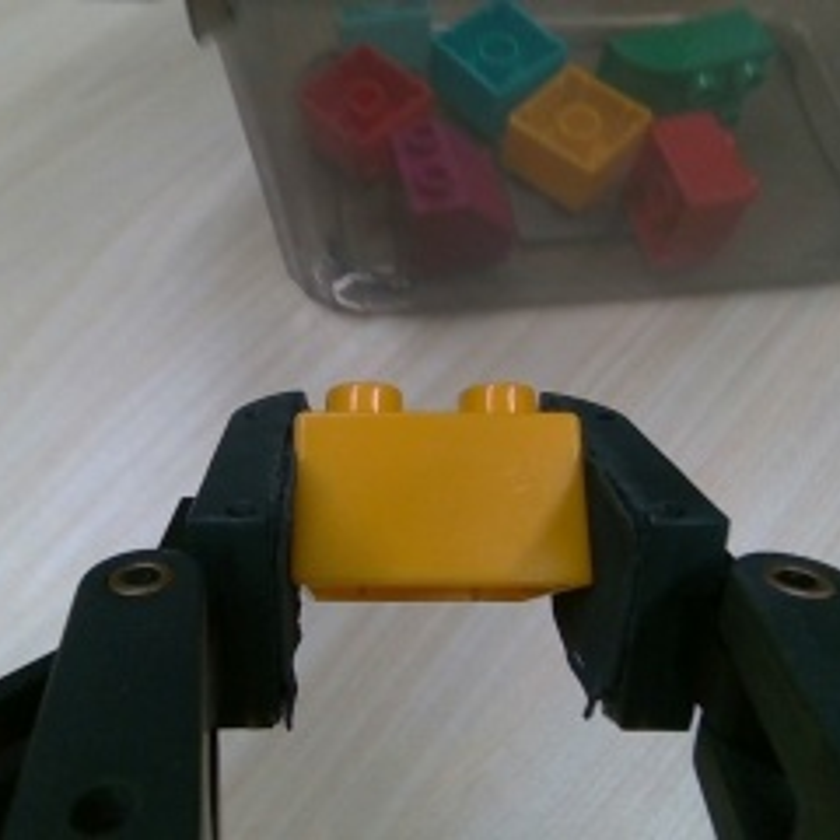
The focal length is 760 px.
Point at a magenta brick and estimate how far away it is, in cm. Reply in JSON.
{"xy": [456, 229], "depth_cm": 18.8}
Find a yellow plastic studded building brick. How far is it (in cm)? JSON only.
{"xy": [435, 495], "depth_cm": 9.0}
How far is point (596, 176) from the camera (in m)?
0.170
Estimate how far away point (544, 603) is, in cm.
19.5
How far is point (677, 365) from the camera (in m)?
0.225
